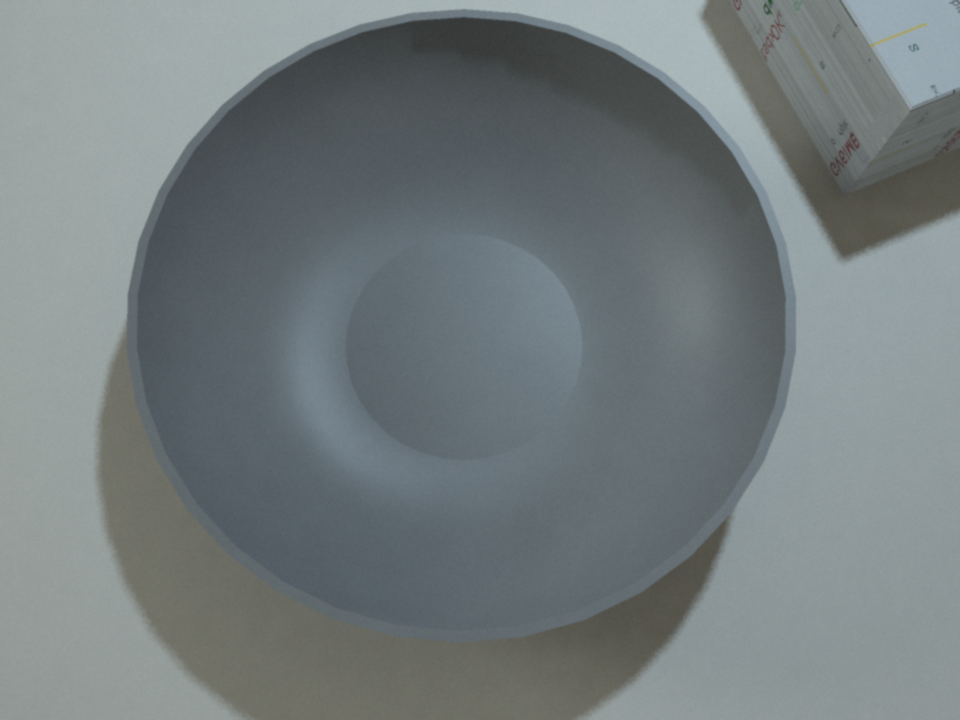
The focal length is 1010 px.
How far is the bowl at pixel <461, 325> from me, looking through this camera?
Answer: 34.5 cm
What's the z-distance of point <246, 664> from the camera?
Answer: 31.7 cm
point <550, 571> further than 70 cm from cam
Return a boolean.
Answer: false
Distance of point <705, 92> from the lens?
Answer: 37.5 cm
